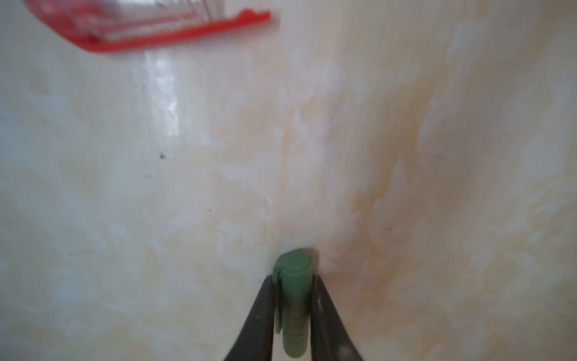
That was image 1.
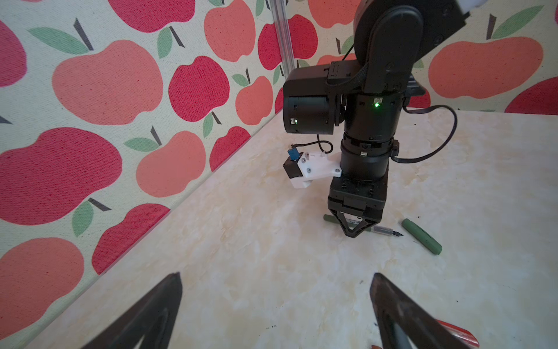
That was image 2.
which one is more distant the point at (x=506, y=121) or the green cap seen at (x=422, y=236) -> the point at (x=506, y=121)
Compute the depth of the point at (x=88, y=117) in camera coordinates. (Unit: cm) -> approx. 38.1 centimeters
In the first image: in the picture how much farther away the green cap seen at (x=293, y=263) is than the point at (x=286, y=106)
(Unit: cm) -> approx. 2.1 centimeters
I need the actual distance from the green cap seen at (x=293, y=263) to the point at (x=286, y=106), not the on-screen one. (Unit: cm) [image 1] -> approx. 5.8 centimeters
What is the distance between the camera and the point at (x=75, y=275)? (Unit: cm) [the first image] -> approx. 8.8 centimeters
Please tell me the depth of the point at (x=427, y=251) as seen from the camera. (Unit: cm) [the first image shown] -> approx. 9.2 centimeters
